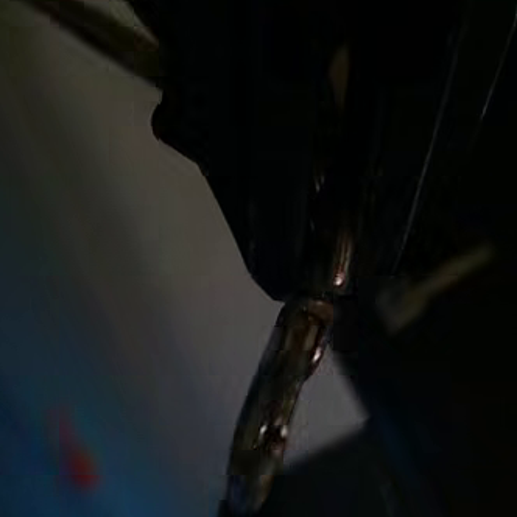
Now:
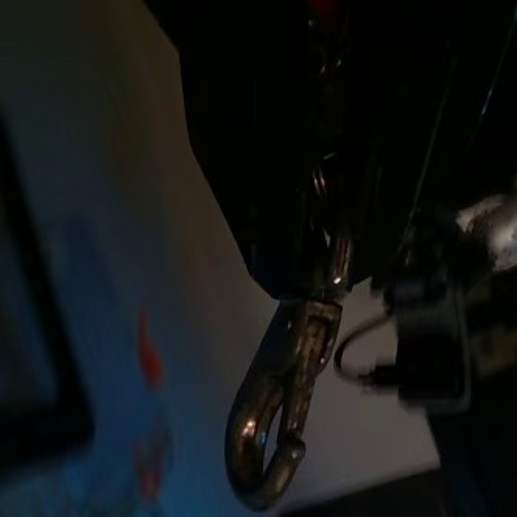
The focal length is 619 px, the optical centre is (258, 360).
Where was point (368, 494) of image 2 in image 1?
[302, 468]
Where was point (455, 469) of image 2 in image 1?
[382, 427]
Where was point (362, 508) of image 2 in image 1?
[298, 482]
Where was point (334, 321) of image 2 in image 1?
on the gripper
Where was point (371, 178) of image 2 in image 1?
on the gripper
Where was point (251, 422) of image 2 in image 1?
moved
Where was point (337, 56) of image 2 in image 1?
on the gripper
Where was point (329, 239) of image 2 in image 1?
on the gripper
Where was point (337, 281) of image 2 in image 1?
on the gripper
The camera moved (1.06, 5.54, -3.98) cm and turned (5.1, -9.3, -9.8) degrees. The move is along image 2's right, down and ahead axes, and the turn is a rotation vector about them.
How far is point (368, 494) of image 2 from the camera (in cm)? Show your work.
Match in image 1: (302, 468)
Lens distortion: small
With the camera's turn undone = (302, 468) rotated by (-5.1, 9.3, 9.8) degrees = (382, 544)
Shift in y = 544 - 494 = 50 px
Pixels from centre = 544 - 360 = 184 px
Depth = (focal length × move down - pixels from centre × move ahead) / shift = (619 × 5.54 - 184 × (-3.98)) / 50 = (3429.26 - (-732.32)) / 50 = 4161.58 / 50 = 83.2 cm
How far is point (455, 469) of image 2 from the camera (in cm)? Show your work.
Match in image 1: (382, 427)
Lens distortion: small
With the camera's turn undone = (382, 427) rotated by (-5.1, 9.3, 9.8) degrees = (474, 518)
Shift in y = 518 - 469 = 49 px
Pixels from centre = 518 - 360 = 158 px
Depth = (focal length × move down - pixels from centre × move ahead) / shift = (619 × 5.54 - 158 × (-3.98)) / 49 = (3429.26 - (-628.84)) / 49 = 4058.1 / 49 = 82.8 cm
